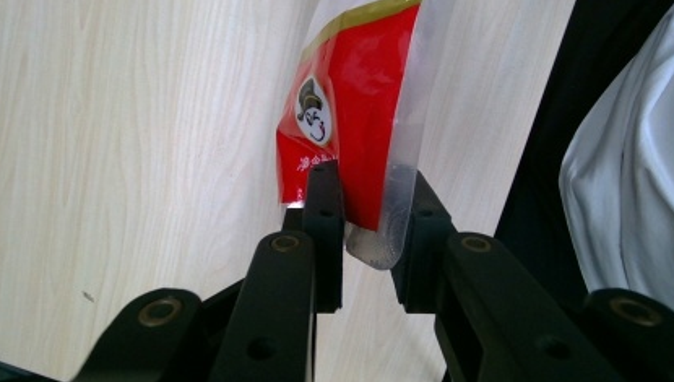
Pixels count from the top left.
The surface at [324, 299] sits three inches from the camera.
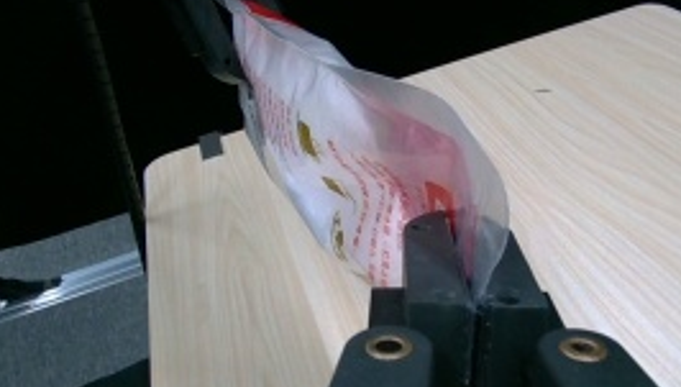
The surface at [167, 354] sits fourteen inches from the camera.
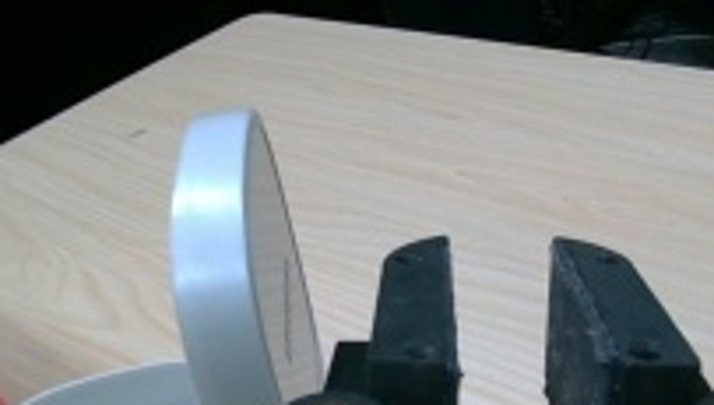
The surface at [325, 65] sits twenty-five inches from the camera.
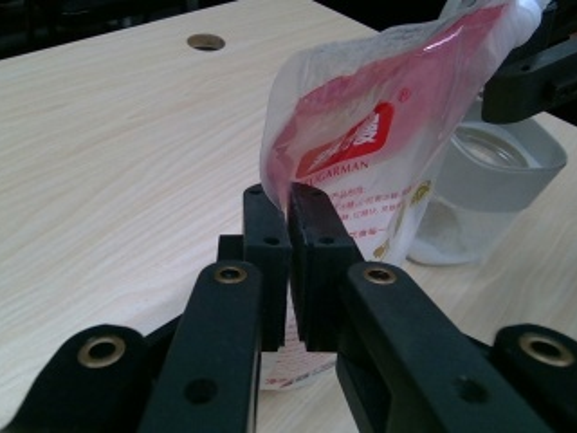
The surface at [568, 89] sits six inches from the camera.
